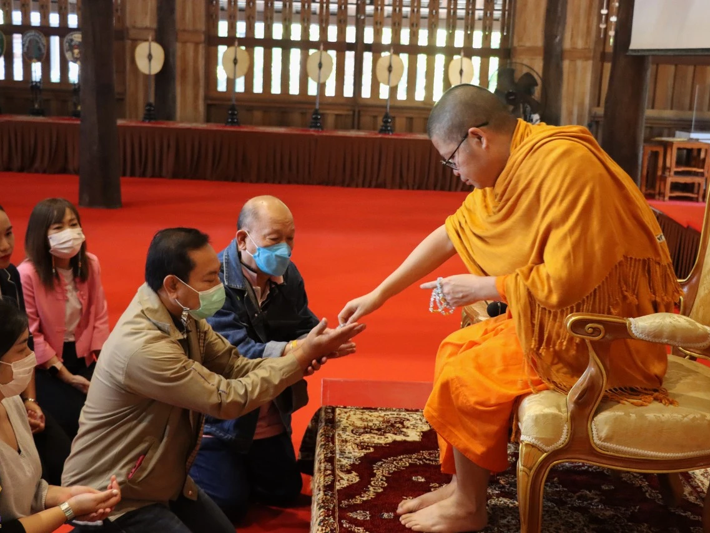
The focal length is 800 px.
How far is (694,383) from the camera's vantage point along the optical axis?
204cm

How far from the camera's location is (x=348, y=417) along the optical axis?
9.01 feet

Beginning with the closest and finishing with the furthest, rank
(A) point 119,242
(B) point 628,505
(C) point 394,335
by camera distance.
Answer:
(B) point 628,505, (C) point 394,335, (A) point 119,242

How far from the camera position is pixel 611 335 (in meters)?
1.77

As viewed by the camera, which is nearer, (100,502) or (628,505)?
(100,502)

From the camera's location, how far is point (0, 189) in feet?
26.5

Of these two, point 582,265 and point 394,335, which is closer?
point 582,265

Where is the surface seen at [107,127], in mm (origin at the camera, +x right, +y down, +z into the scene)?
(-2228, -1251, 7202)

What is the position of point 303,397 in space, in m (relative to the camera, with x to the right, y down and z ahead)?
(-0.16, 0.39, 2.43)

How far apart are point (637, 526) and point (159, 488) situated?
1.27m

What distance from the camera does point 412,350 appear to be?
389 cm

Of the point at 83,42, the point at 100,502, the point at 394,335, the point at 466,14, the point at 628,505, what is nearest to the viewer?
the point at 100,502

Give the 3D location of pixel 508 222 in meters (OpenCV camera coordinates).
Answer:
(0.38, -0.11, 1.99)

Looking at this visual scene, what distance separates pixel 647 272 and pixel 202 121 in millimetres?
9566

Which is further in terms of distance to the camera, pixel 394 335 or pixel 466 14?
pixel 466 14

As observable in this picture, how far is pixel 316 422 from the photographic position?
2659mm

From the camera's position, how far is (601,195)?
1.88 m

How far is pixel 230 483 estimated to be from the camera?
2328mm

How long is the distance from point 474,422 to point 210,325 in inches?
29.5

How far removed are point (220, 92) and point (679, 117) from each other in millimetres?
6104

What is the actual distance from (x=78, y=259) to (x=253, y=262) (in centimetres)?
81

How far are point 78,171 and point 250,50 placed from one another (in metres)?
3.09

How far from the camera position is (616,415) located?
1840mm
